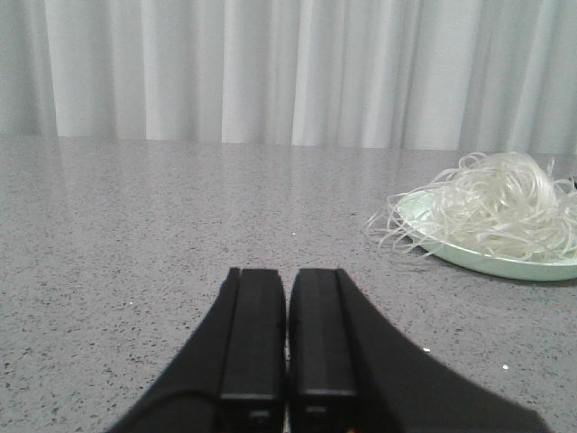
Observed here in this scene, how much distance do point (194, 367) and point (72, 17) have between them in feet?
2.598

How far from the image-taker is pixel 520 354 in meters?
0.266

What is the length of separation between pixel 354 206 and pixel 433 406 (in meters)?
0.441

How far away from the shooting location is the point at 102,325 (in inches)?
10.86

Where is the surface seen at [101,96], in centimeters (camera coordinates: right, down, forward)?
(-32.8, -17.4, 77.7)

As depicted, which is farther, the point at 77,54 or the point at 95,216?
the point at 77,54

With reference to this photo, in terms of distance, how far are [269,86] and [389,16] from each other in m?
0.230

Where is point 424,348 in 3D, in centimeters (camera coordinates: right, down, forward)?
(8.1, 9.1, 26.8)

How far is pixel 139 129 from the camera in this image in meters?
0.789

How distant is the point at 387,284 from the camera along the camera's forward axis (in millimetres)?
338

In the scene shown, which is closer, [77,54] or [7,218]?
[7,218]

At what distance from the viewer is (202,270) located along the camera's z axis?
13.65 inches

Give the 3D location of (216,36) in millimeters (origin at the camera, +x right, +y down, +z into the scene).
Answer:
(-121, -268, 744)

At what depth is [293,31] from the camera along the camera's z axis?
74.4cm

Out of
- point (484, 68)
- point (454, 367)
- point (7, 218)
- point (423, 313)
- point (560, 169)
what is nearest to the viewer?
point (454, 367)

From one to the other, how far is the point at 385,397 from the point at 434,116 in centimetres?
79.4

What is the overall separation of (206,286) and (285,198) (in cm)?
20.9

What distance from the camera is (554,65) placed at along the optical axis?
0.786 m

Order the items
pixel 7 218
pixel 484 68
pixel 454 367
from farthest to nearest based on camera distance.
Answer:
pixel 484 68
pixel 7 218
pixel 454 367

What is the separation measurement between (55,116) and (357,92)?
530mm

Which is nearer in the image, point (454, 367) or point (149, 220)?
point (454, 367)

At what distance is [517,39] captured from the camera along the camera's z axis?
769mm

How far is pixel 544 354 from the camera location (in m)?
0.267
